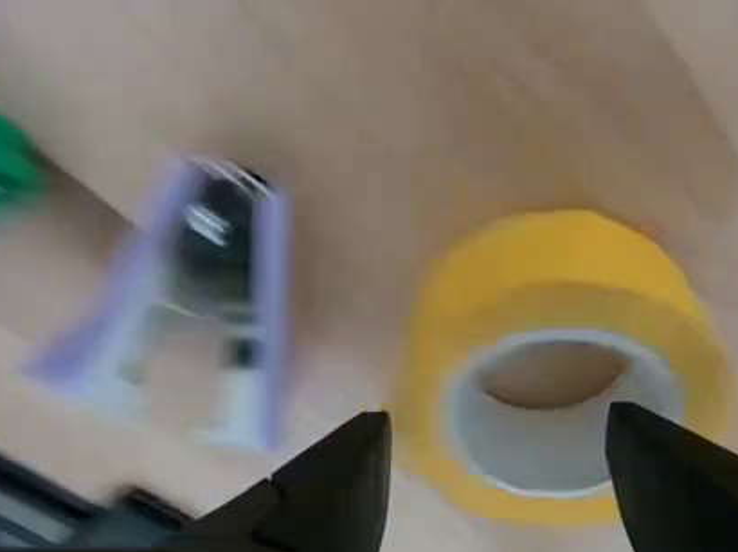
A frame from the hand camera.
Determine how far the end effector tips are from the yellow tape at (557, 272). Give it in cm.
about 3.2 cm

